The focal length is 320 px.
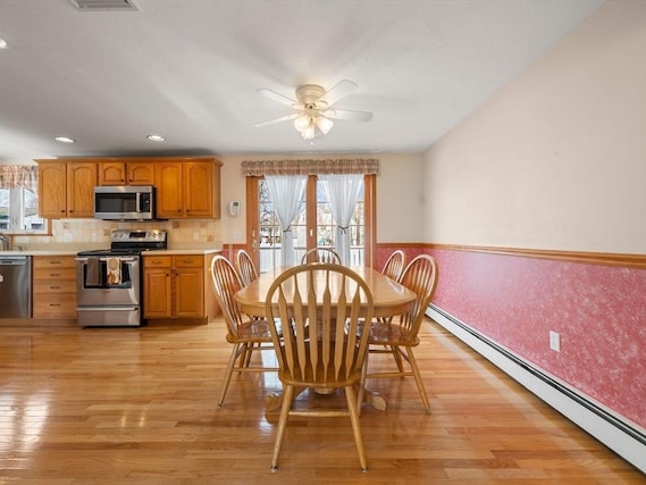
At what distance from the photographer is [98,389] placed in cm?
221

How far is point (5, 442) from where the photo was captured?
5.41ft

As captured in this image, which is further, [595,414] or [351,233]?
[351,233]

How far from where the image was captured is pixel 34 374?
2.46 meters

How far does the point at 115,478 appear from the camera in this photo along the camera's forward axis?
4.58 ft

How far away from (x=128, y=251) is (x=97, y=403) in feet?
6.94

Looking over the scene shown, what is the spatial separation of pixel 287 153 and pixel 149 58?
2348 millimetres

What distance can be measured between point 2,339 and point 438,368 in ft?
13.7

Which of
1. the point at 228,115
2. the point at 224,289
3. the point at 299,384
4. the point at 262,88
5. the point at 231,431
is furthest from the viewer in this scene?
the point at 228,115

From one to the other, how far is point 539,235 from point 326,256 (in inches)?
102

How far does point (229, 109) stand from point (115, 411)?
237cm

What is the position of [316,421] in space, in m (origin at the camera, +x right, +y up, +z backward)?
(-0.04, -0.98, -1.77)

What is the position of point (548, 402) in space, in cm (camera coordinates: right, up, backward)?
(135, -95, -193)

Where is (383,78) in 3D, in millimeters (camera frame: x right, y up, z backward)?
(427, 1161, -2306)

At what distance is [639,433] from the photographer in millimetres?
1406

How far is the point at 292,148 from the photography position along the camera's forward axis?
408cm

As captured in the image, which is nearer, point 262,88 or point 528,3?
point 528,3

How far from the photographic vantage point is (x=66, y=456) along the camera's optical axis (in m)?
1.54

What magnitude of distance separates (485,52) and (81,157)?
189 inches

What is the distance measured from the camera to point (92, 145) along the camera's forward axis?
12.8ft

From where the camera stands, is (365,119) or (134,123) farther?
(134,123)

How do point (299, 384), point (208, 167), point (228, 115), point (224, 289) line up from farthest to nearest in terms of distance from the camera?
point (208, 167), point (228, 115), point (224, 289), point (299, 384)

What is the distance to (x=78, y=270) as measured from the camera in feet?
11.9
